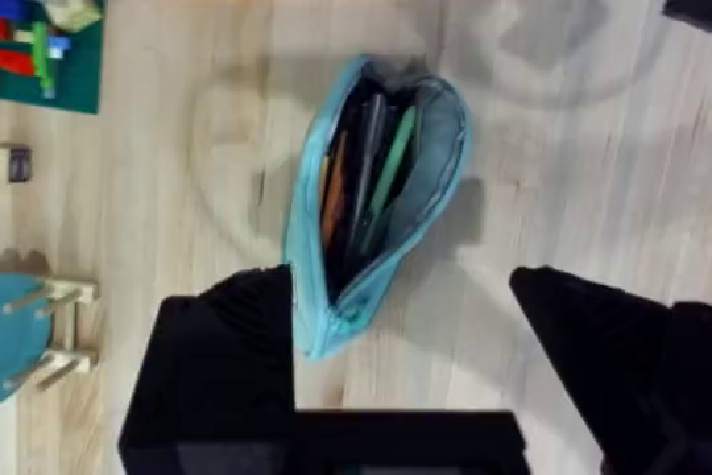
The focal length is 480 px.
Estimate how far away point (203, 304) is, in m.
0.140
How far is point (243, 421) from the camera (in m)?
0.098
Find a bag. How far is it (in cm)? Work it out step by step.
Location: (328, 318)
Edges: (297, 175), (417, 241)
Apparent span = sqrt((417 - 297)^2 + (241 - 175)^2) = 137 px
Real span ≈ 8.9 cm
Distance = focal length * real span / apparent span = 480 * 8.9 / 137 = 31.2 cm
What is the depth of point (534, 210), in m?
0.393
